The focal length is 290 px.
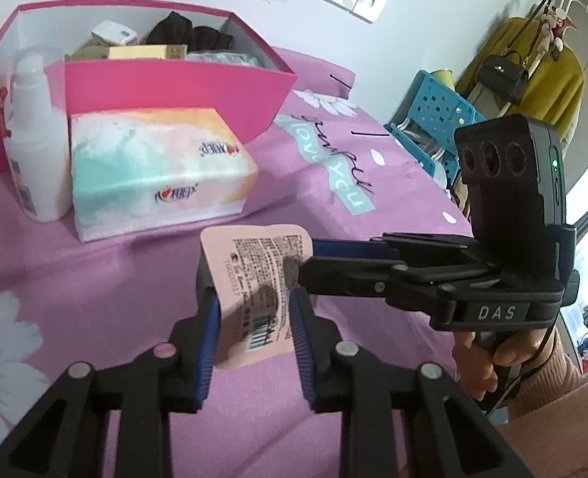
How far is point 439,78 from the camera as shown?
0.692 metres

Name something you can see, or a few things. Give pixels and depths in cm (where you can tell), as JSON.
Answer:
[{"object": "white pump bottle", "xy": [33, 142], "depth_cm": 10.1}, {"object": "green text strip", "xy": [336, 165], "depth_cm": 32.9}, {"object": "small pink soft packet", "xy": [261, 286], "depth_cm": 12.7}, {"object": "yellow garment", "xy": [540, 74]}, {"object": "bedspread", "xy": [10, 282], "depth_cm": 10.9}, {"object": "tissue pack", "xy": [159, 174], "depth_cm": 15.1}]

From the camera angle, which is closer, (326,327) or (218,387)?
(326,327)

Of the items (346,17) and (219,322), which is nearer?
(219,322)

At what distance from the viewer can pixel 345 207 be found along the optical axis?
0.308m

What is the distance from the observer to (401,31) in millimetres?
535

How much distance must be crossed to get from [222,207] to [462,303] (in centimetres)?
17.0

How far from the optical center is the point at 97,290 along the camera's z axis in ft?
0.468

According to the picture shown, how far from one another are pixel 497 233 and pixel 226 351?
168 mm

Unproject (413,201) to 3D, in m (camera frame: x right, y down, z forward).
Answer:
(0.179, -0.052, 0.398)

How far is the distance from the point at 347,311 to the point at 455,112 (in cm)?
76.6

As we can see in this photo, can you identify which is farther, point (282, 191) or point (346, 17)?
point (346, 17)

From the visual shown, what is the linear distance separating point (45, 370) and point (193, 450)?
0.307 feet

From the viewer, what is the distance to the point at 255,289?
0.125 meters

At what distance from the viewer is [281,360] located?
0.579 feet

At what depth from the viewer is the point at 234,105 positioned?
238 millimetres

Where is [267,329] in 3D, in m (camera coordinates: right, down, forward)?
(-0.012, 0.043, 0.131)

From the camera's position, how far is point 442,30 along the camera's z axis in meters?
0.596
